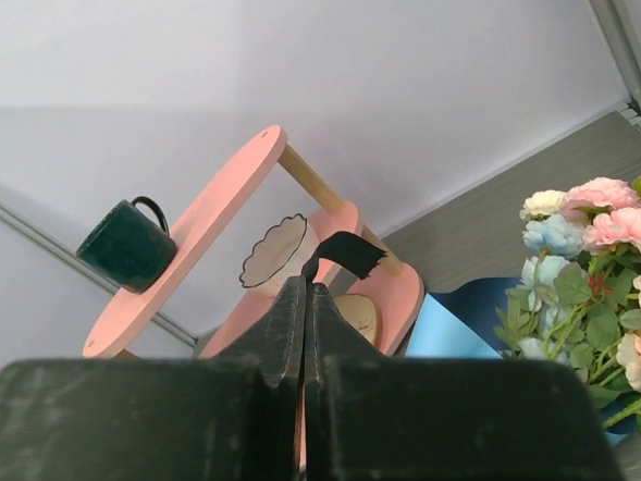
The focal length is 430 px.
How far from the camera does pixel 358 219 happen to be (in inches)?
24.67

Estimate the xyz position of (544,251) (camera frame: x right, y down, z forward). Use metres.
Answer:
(0.257, 0.013, 0.490)

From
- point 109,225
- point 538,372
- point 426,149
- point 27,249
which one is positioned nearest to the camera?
point 538,372

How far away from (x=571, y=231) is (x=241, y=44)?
0.581 m

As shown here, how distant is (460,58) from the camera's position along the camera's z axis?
27.54 inches

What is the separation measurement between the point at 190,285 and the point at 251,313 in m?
0.528

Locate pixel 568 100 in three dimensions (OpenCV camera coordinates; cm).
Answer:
(42.0, -23.6, 72.2)

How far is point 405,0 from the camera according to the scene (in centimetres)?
65.5

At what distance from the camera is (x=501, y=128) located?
0.767 m

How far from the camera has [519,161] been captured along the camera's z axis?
30.30 inches

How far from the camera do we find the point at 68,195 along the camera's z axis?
967 millimetres

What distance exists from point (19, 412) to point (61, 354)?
3.705ft

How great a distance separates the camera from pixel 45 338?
95.6 centimetres

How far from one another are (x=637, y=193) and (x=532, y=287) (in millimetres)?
159

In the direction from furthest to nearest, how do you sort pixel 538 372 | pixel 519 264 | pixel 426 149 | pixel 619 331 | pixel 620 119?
pixel 426 149, pixel 620 119, pixel 519 264, pixel 619 331, pixel 538 372

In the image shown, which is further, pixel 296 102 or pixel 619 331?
pixel 296 102

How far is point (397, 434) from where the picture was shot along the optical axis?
0.031m

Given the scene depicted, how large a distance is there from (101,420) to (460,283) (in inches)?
27.14

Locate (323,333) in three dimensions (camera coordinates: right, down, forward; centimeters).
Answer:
(0.1, 2.1, 9.6)

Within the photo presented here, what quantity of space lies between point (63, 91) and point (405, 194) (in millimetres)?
697

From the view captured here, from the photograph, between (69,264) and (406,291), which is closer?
(406,291)

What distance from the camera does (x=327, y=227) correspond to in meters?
0.665
